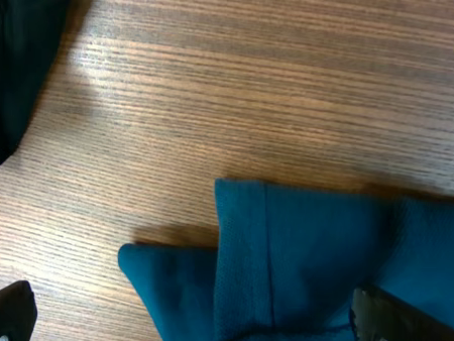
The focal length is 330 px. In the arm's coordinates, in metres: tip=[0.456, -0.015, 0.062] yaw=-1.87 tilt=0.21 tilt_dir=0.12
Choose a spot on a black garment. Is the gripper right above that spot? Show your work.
Black garment: at (5, 31)
Where the gripper would land: (205, 214)
Error right in the image: about -0.077 m
Error up in the image: about 0.080 m
Image right, in the arm's axes = (cos(yaw), sin(yaw)) = (cos(-1.87), sin(-1.87)) = (-0.295, -0.956)
Image up, in the arm's axes = (-sin(yaw), cos(yaw)) = (0.956, -0.295)
Move = error right * image right + error up * image up = -0.077 * (-0.295, -0.956) + 0.080 * (0.956, -0.295) = (0.099, 0.050) m
Goal = tip + move = (0.456, -0.015) + (0.099, 0.050) = (0.555, 0.035) m
Length of the move = sqrt(0.099^2 + 0.050^2) = 0.111 m
Lined up (within 0.02 m)? 0.111 >= 0.02, so no
